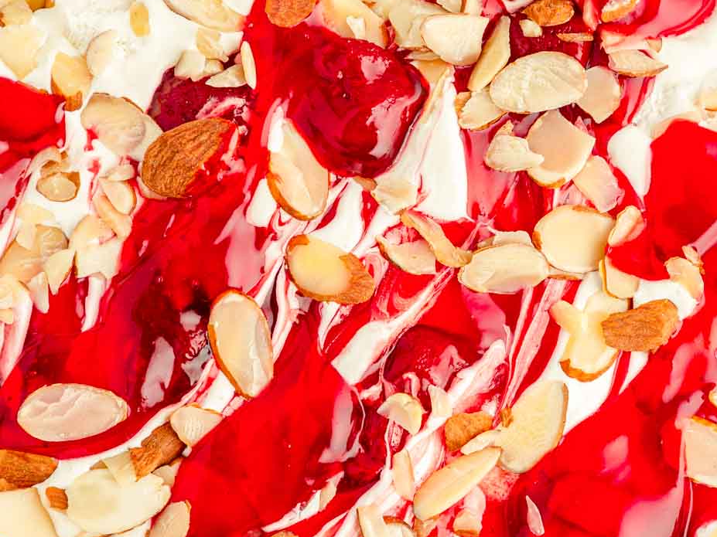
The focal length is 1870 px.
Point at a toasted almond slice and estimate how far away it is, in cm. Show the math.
Location: (69, 411)
Edge pixels: (17, 416), (128, 409)
Apparent span = sqrt((128 - 17)^2 + (416 - 409)^2) = 111 px
Actual span: about 2.0 cm
Distance = focal length * actual span / apparent span = 1870 * 2.0 / 111 = 33.7 cm
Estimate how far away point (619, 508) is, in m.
0.343
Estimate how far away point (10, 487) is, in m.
0.340
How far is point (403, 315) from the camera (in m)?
0.347
